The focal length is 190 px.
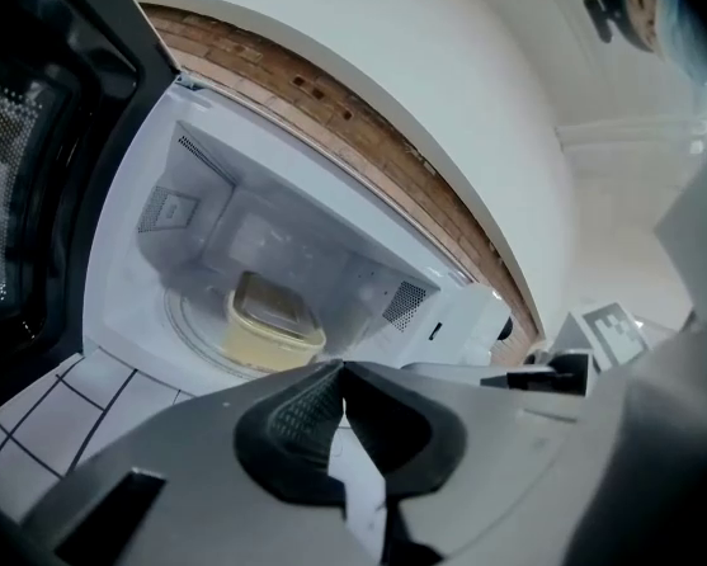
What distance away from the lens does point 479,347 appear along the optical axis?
20.6 cm

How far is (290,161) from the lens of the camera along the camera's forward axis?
0.111 m

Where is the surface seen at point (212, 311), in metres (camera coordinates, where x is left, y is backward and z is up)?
(0.181, -0.211, -0.040)

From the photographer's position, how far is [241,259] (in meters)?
0.355

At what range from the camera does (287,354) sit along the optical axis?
188mm

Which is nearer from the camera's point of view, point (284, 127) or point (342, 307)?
point (284, 127)

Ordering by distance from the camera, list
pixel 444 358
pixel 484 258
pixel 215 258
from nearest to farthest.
pixel 444 358 → pixel 215 258 → pixel 484 258

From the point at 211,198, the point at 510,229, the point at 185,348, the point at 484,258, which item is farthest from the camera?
the point at 484,258

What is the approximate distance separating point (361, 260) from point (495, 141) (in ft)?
2.547

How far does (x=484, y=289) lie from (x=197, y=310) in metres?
0.339

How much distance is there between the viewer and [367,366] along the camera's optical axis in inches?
3.93

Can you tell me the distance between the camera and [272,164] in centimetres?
10.7

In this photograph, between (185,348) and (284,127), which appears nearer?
(284,127)

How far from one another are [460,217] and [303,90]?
0.795 m

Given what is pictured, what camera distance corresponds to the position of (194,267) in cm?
27.0

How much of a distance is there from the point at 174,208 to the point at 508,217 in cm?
111.0

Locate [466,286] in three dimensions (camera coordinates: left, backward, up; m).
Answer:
(-0.136, -0.216, -0.005)

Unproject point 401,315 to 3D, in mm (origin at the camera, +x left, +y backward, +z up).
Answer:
(-59, -233, -40)

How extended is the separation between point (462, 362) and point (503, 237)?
0.863 metres

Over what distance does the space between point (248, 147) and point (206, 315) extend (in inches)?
7.75

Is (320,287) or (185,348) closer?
(185,348)

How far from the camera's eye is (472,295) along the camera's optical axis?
0.685ft

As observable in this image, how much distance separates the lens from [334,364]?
0.101m
